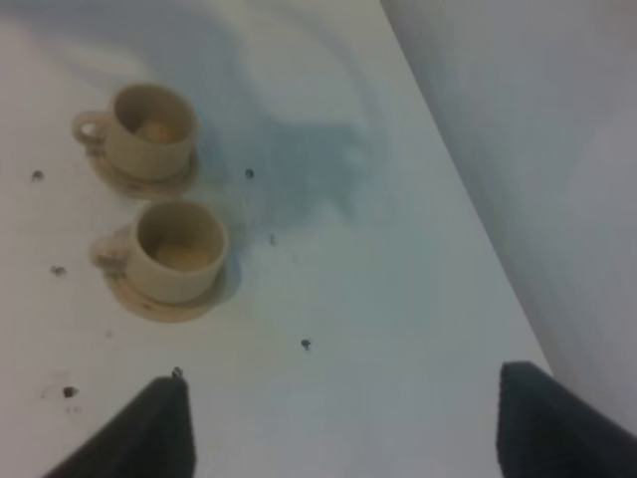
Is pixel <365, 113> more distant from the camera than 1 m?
no
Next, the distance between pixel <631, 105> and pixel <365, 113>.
I'd say 0.208 m.
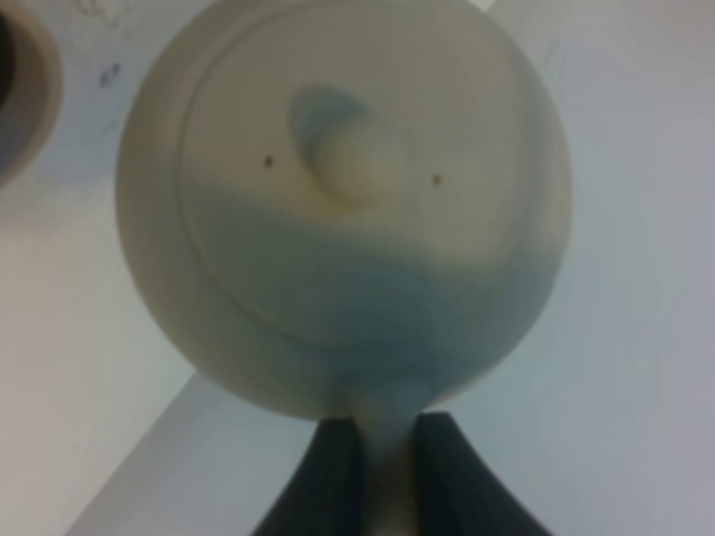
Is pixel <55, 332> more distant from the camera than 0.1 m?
yes
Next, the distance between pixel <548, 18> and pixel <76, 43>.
I'd say 0.294 m.
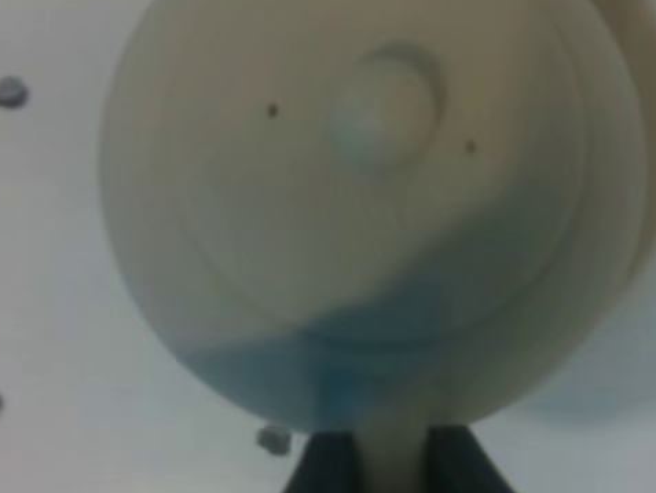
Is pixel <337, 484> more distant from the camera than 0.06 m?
yes
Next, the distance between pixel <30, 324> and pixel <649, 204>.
I'd say 0.141 m.
